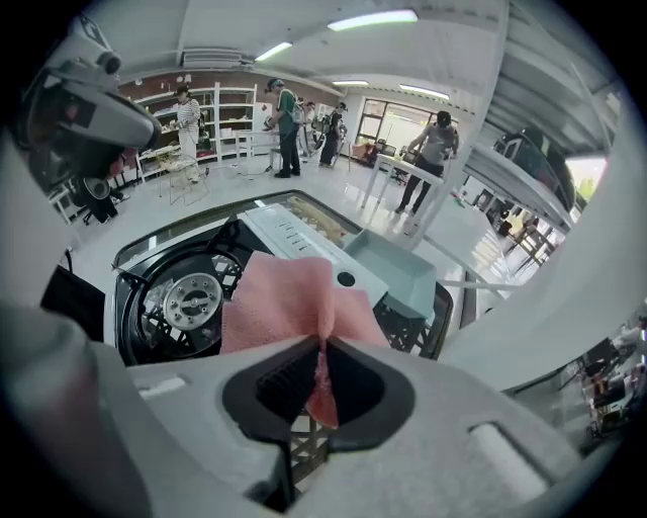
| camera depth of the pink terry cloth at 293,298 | 127 mm |
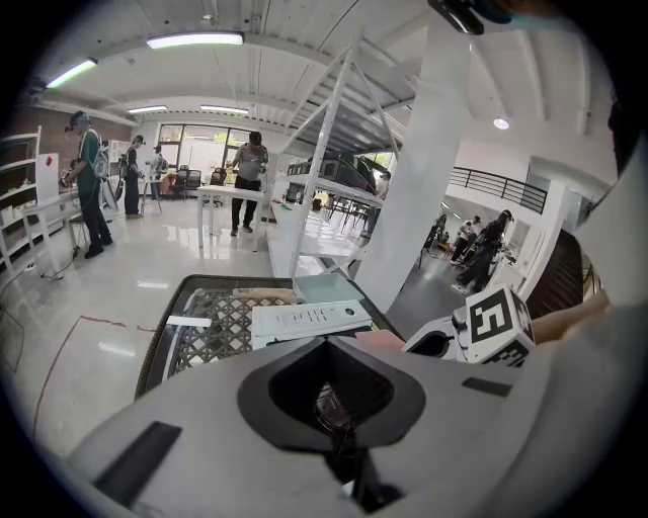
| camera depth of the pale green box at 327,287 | 551 mm |
